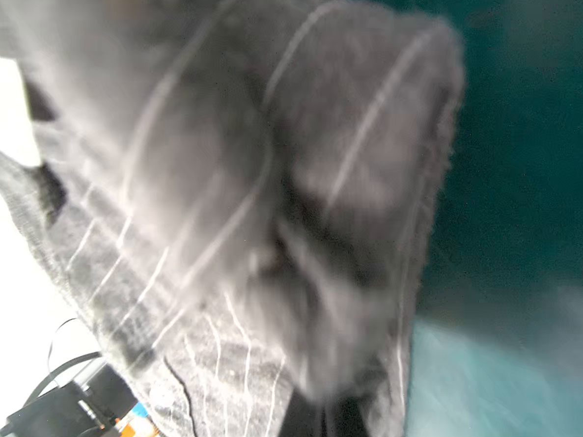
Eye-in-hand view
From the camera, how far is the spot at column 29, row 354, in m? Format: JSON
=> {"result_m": 0.703}
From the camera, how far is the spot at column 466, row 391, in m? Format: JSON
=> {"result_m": 0.094}
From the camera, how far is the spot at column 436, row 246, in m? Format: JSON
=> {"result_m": 0.071}
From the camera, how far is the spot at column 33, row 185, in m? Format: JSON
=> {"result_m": 0.097}
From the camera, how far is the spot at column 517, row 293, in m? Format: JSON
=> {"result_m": 0.065}
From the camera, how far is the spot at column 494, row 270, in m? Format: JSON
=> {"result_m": 0.066}
